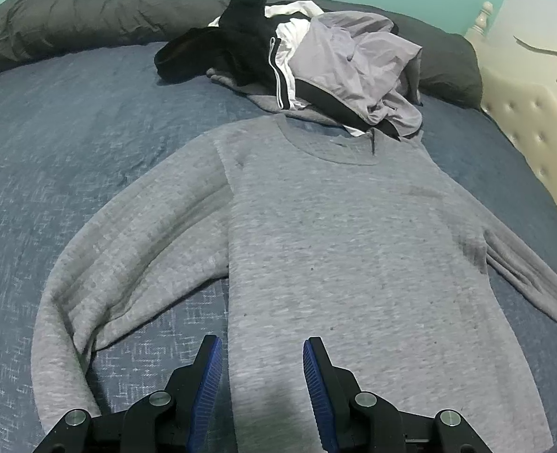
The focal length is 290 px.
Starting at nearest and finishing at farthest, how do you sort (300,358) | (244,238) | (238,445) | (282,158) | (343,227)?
(238,445)
(300,358)
(244,238)
(343,227)
(282,158)

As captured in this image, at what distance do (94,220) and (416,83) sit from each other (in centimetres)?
84.2

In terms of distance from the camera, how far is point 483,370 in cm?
26.4

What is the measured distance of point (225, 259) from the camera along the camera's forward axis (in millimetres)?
269

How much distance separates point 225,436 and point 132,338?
0.115m

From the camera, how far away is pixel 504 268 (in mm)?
405

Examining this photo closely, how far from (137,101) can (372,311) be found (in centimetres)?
49.4

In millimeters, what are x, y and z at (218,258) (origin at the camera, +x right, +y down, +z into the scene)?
(-56, 29, 269)

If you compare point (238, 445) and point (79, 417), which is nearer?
point (79, 417)

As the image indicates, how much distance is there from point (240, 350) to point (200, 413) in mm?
157

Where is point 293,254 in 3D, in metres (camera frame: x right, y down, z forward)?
(0.015, 0.027, 0.287)

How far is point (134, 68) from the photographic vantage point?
1.739 feet

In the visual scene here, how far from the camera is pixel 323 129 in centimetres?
50.7

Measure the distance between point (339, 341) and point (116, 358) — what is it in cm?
20.1

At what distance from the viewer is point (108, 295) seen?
0.672 ft

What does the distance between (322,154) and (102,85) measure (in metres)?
0.458

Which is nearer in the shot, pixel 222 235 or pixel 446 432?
pixel 446 432

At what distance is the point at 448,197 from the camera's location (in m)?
0.438

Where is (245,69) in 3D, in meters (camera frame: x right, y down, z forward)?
(-0.054, -0.287, 0.470)

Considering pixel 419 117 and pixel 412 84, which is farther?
pixel 412 84

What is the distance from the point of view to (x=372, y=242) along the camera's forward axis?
0.338 meters

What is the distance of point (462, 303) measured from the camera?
31.8 centimetres

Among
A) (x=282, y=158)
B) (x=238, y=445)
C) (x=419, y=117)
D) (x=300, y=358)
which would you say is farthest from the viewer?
(x=419, y=117)
